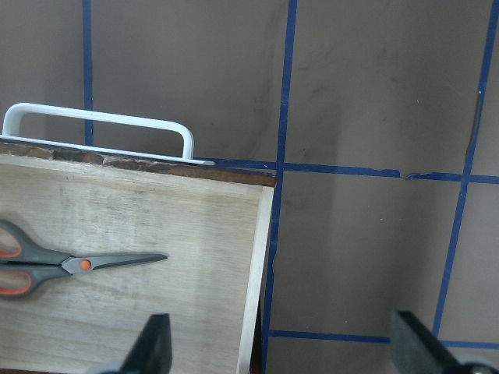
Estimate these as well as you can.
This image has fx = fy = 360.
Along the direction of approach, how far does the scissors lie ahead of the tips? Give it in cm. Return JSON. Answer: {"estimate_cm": 18.7}
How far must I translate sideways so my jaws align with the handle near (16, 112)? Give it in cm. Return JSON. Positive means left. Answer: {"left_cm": 21.2}
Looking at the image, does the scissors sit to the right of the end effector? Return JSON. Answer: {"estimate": false}
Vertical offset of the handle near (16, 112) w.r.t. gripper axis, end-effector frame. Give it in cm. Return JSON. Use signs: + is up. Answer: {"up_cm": 10.8}
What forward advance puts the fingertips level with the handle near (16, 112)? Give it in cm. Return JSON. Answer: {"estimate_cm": 15.7}
